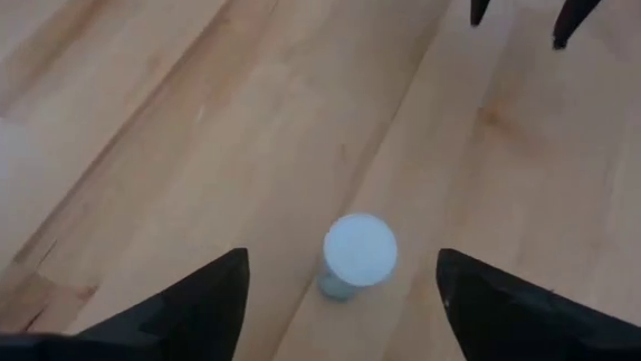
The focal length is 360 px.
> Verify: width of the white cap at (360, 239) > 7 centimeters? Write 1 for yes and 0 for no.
0
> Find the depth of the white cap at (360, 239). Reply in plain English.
Estimated at 14.1 centimeters.
